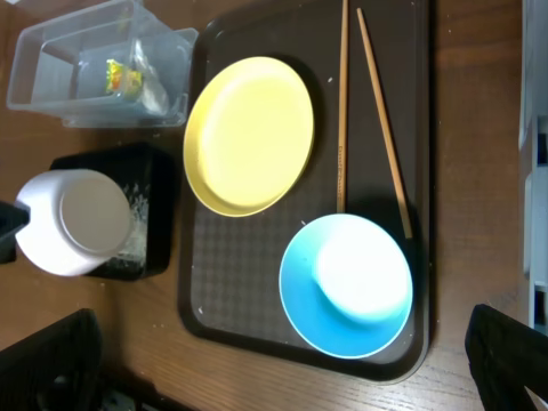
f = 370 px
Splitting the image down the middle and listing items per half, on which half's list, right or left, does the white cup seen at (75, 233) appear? Left.
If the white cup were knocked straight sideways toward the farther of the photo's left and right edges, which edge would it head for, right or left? Right.
